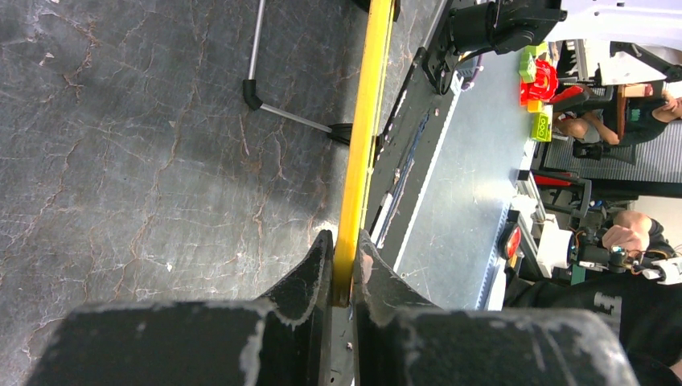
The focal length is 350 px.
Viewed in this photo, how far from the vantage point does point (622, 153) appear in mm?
2522

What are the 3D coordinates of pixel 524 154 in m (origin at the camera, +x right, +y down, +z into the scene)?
(0.458, -0.101, 0.889)

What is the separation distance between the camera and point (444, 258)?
0.59m

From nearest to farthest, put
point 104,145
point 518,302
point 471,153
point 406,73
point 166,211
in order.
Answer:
1. point 104,145
2. point 166,211
3. point 406,73
4. point 471,153
5. point 518,302

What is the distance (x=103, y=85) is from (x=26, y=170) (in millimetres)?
66

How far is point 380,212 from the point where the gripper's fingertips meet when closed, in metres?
0.30

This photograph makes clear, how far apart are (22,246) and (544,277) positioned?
3.807ft

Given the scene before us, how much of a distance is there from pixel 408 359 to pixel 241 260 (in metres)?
0.29

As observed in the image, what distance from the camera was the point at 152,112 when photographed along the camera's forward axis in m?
0.24

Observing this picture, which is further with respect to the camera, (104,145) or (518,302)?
(518,302)

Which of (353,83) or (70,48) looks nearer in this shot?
(70,48)

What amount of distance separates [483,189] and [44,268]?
2.222 ft

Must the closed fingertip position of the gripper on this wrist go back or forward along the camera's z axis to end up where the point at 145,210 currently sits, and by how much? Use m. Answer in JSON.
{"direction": "forward", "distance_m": 0.093}

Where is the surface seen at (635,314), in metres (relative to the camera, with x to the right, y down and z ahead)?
(0.676, 0.282, 0.804)

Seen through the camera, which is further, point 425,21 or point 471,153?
point 471,153

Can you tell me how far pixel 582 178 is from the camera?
2701 mm

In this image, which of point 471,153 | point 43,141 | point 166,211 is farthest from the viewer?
point 471,153

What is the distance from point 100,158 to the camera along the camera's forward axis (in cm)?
22.0

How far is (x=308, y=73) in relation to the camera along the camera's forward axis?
1.116 ft

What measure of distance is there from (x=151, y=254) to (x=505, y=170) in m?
0.75

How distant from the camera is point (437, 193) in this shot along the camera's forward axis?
55.4cm

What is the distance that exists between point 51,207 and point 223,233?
11.4cm

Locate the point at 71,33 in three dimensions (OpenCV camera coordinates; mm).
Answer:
(-163, -95, 204)

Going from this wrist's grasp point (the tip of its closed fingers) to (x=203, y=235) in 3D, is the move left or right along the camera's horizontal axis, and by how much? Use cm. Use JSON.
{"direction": "left", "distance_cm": 11.2}

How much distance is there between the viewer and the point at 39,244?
20.2 centimetres

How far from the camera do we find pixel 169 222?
256 millimetres

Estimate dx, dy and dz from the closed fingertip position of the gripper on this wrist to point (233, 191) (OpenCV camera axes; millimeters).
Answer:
(-93, -21, 143)
